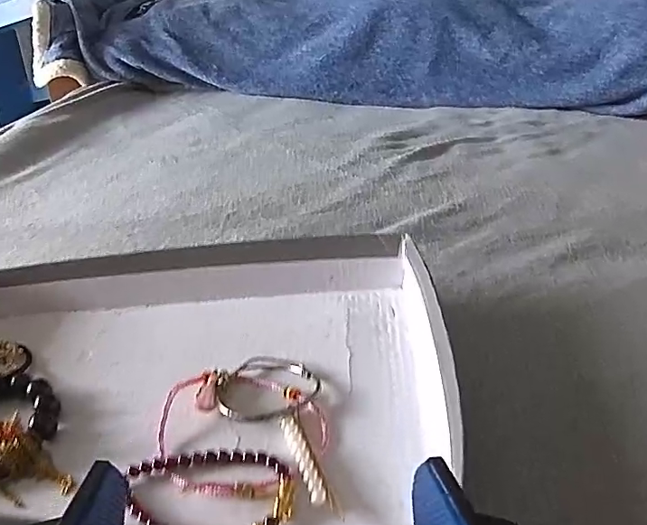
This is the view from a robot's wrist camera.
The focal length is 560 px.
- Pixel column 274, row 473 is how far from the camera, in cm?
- 21.2 centimetres
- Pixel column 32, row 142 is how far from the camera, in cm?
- 69.4 centimetres
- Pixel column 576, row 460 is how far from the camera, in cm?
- 20.8 centimetres
